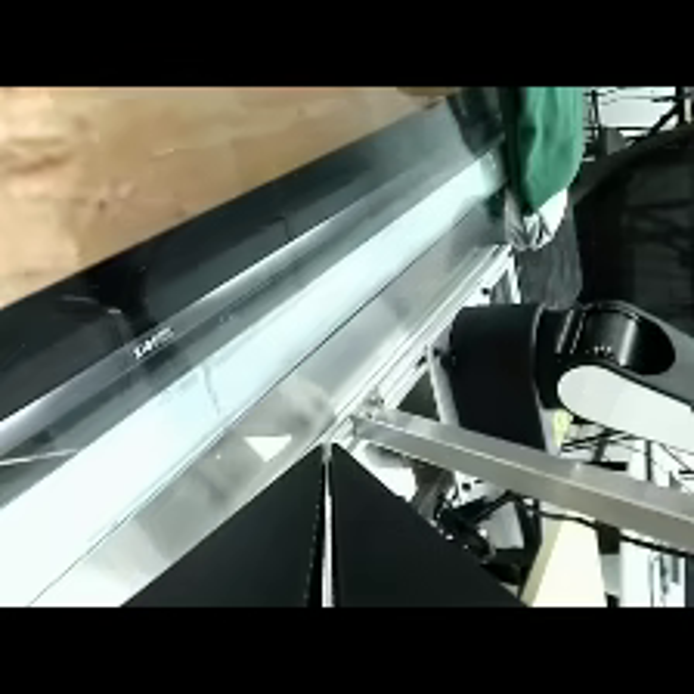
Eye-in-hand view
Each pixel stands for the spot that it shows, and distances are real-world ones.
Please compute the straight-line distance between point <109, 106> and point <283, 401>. Straight line: 194 mm.
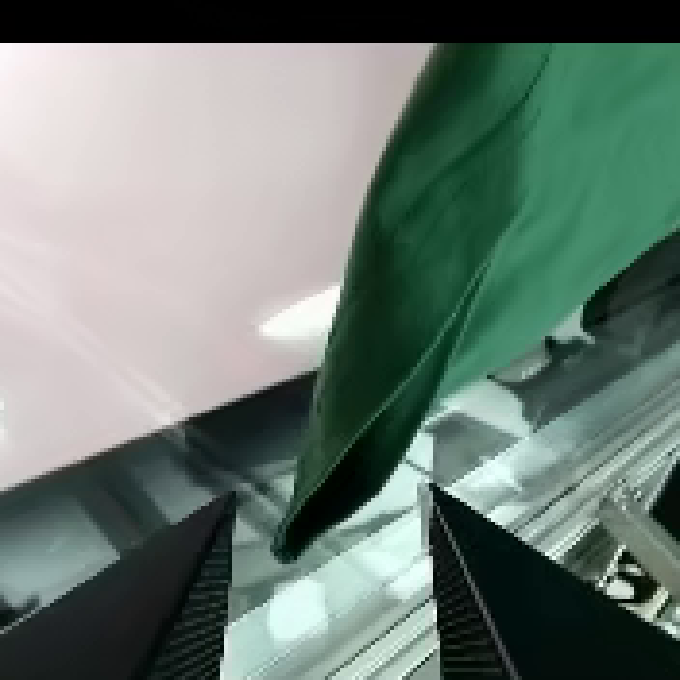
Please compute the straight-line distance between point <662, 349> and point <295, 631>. Straight line: 303 mm.
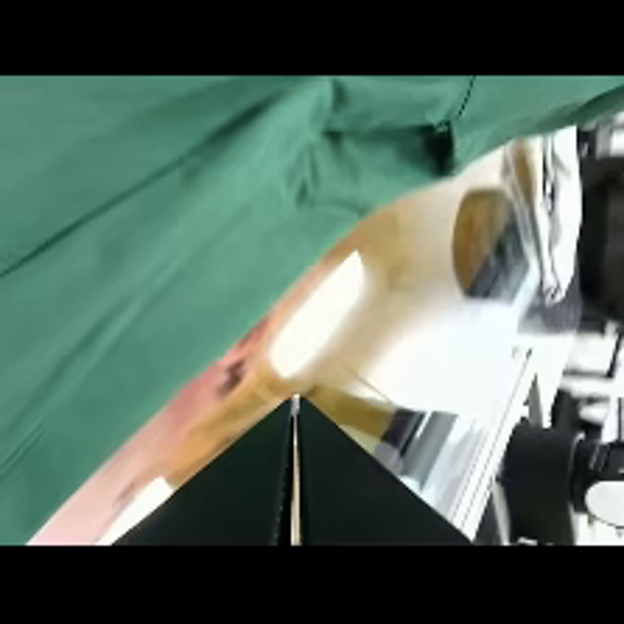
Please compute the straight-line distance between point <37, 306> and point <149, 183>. Straight line: 75 mm.
